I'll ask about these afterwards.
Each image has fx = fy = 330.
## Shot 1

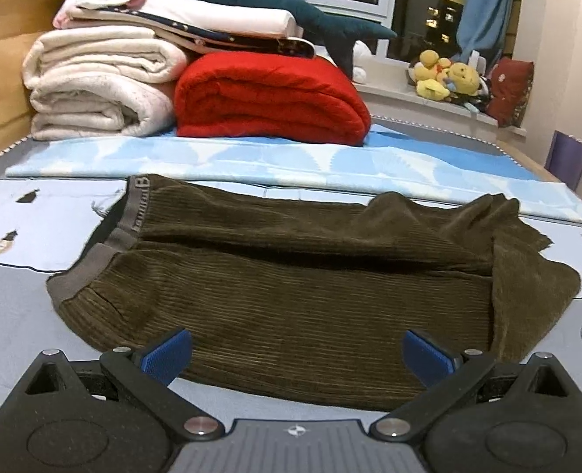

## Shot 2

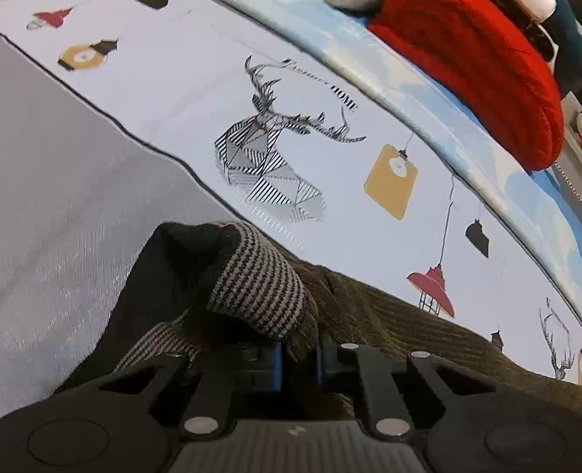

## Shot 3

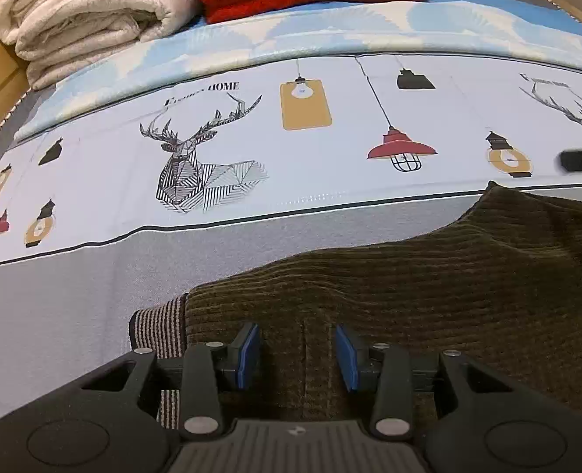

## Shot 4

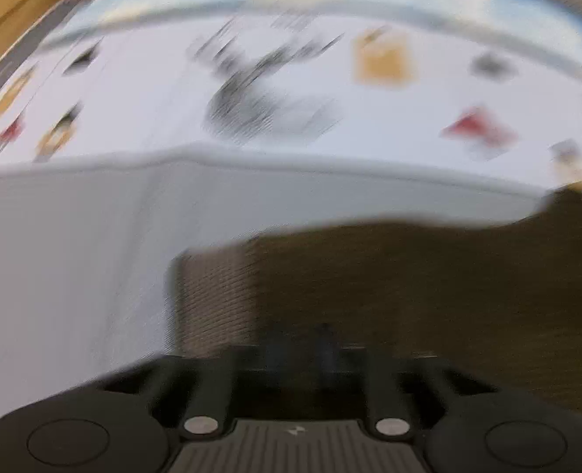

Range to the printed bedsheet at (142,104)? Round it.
approximately 12 inches
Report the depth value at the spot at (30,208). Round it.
approximately 10 inches
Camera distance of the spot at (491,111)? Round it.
approximately 12 inches
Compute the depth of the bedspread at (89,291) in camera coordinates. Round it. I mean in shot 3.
approximately 11 inches
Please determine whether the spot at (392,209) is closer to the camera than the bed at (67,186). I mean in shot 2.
nope
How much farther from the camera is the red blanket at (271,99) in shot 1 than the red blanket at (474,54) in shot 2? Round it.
12 inches
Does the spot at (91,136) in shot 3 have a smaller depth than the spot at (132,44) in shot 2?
nope
